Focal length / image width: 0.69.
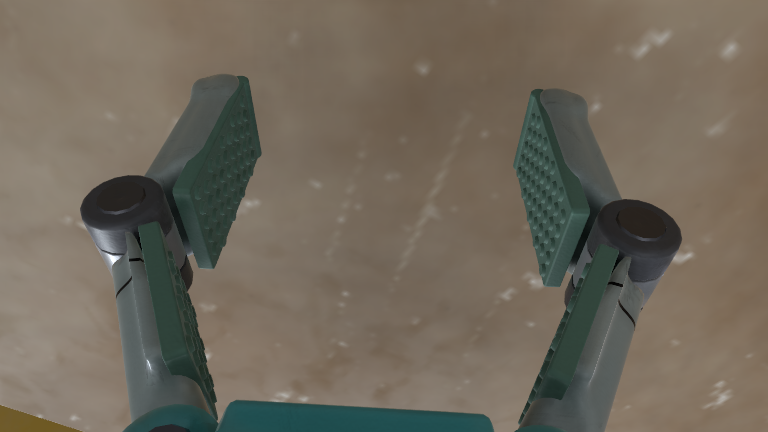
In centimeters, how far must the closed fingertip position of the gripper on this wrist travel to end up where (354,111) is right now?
5.0

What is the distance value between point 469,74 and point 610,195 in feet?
0.270

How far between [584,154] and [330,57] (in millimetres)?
91

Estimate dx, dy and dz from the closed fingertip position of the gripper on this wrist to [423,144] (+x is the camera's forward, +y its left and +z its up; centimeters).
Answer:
(5.4, -1.3, 0.7)

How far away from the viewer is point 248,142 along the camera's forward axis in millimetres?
138

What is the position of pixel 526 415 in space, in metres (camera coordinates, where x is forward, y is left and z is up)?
(0.082, -0.022, -0.031)

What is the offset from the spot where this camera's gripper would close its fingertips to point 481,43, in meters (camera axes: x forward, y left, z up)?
(0.032, -0.030, 0.035)

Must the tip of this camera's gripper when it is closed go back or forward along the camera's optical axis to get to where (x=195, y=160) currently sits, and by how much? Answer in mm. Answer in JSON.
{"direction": "back", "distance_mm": 26}

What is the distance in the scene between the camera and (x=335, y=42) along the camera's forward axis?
16.8 cm

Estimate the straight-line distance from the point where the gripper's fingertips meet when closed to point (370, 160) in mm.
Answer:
58

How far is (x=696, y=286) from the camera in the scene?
22.7 cm

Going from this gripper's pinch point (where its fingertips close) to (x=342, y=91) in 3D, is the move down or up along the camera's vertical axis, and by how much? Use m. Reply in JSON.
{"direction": "up", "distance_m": 0.023}

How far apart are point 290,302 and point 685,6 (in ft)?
0.599

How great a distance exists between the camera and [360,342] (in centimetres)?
25.1

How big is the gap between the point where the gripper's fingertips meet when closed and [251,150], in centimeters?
3.6

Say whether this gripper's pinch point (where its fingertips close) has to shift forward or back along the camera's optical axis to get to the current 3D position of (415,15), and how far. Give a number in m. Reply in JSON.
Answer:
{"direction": "forward", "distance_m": 0.027}

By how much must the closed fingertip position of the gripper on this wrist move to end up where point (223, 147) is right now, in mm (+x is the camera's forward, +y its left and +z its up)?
(-16, 36, -3)

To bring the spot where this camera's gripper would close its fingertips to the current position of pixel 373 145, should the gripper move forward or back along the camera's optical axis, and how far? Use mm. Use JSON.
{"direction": "forward", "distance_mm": 54}

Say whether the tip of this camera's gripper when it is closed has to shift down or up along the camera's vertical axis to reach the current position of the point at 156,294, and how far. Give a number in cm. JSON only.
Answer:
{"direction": "down", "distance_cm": 3.1}

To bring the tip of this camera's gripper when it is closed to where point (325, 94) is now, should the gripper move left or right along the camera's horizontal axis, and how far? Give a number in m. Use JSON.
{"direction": "left", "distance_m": 0.020}
